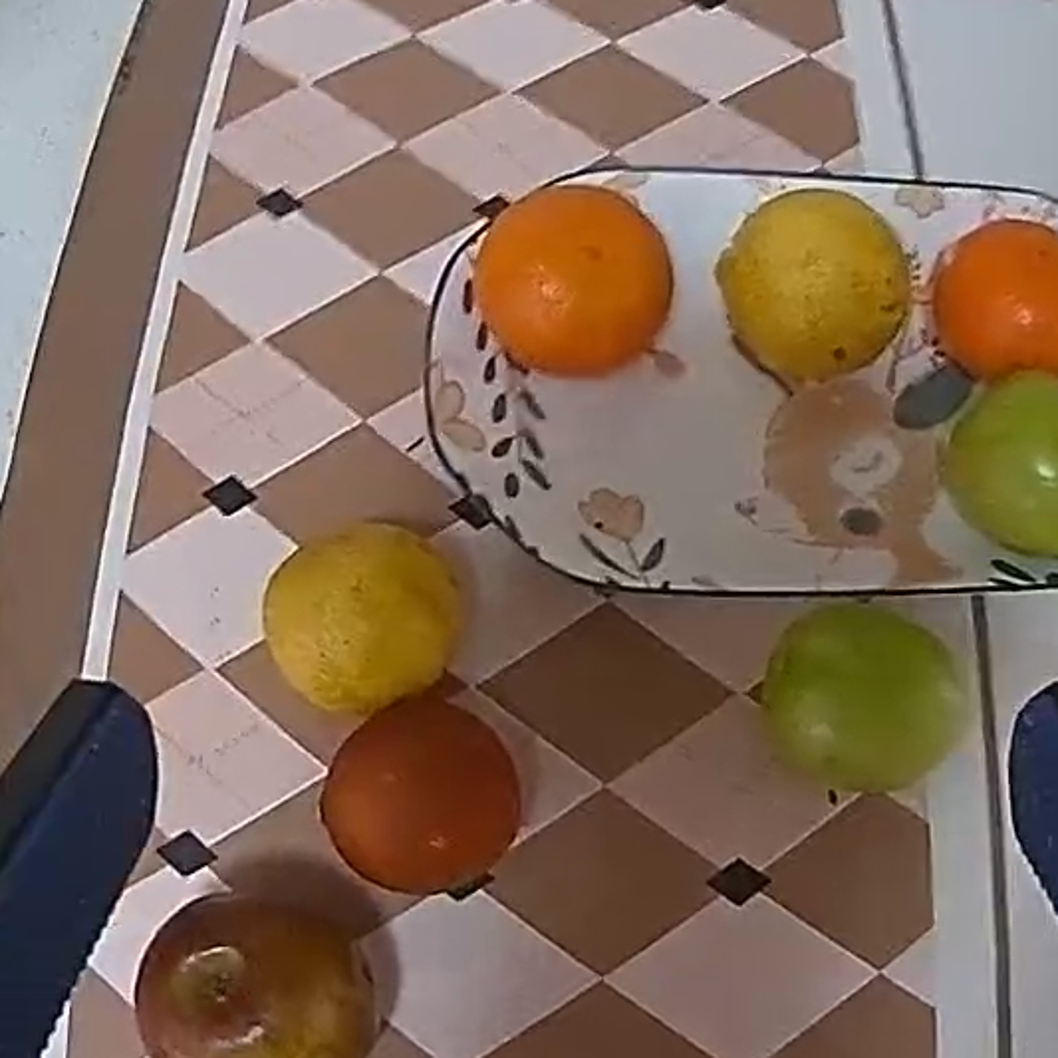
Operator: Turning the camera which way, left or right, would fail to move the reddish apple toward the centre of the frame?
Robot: right
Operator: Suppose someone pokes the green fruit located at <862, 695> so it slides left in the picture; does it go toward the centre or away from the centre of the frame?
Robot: toward the centre
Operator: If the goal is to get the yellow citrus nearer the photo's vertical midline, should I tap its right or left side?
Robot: left
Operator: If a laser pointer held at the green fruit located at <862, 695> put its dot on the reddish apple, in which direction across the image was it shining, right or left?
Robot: left
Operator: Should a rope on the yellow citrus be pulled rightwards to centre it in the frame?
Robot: yes
